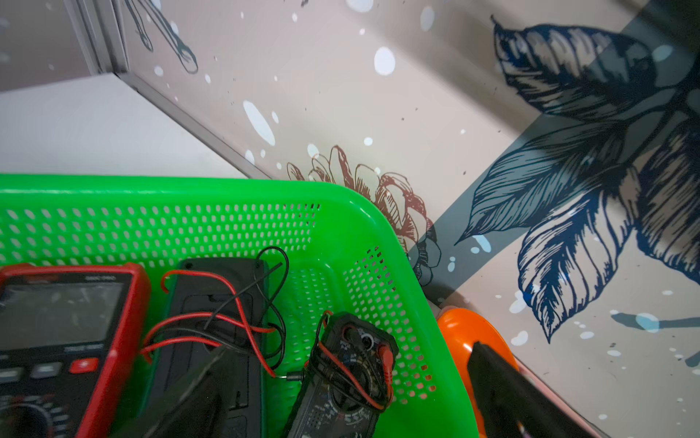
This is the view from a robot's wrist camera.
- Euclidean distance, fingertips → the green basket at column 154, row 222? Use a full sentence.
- The straight-line distance between the gripper tips and the green basket is 7.7 inches.
